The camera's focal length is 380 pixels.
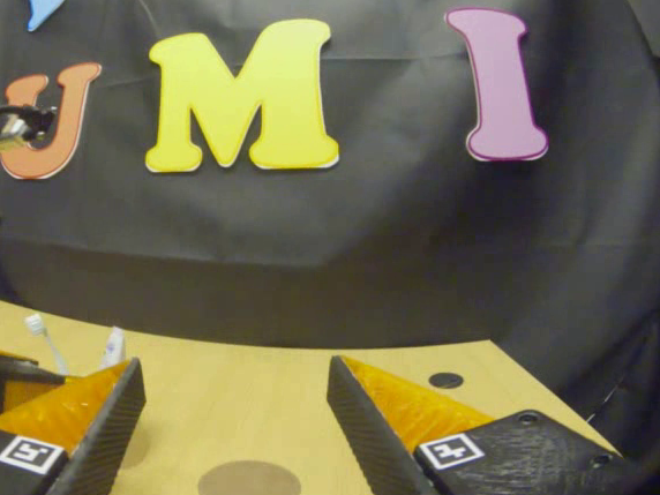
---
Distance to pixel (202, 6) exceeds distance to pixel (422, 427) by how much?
45.0 cm

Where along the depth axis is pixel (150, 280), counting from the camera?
60.9 cm

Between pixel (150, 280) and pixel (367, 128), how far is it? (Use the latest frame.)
48.3 cm

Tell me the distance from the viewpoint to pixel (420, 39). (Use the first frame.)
53.2 cm

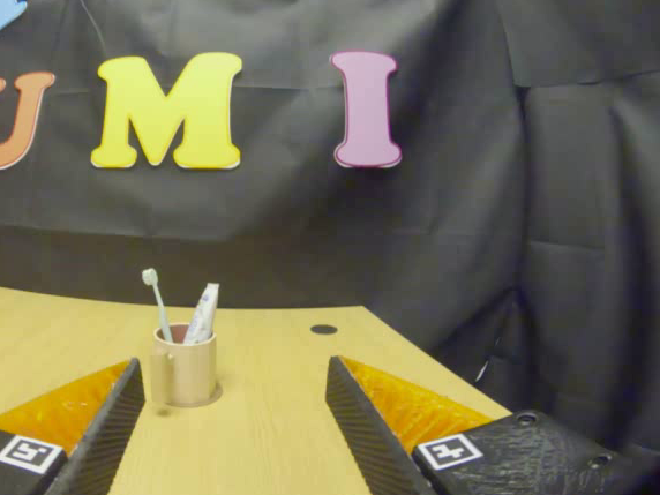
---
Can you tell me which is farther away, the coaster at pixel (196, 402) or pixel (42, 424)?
the coaster at pixel (196, 402)

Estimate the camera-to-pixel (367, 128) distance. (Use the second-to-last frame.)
56.0 cm

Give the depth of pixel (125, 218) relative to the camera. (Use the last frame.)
71.4 cm

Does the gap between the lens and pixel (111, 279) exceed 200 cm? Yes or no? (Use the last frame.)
no

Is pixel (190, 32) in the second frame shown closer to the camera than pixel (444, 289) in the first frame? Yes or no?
no

